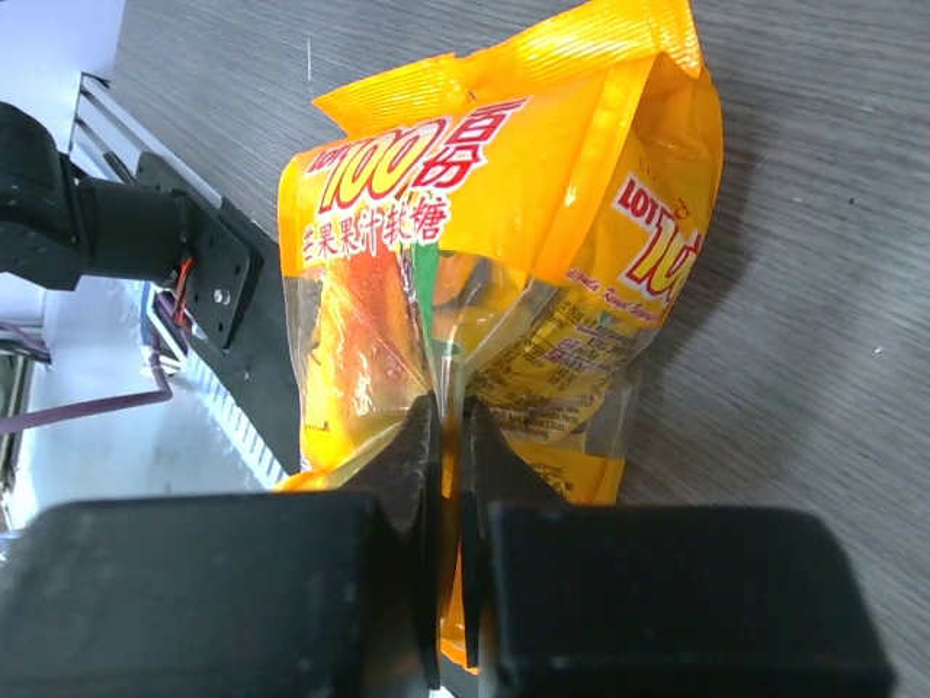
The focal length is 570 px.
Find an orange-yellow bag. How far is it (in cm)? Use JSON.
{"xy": [496, 239], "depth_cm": 11.3}
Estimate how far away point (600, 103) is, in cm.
11.6
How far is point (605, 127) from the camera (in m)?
0.115
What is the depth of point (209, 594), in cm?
3.1
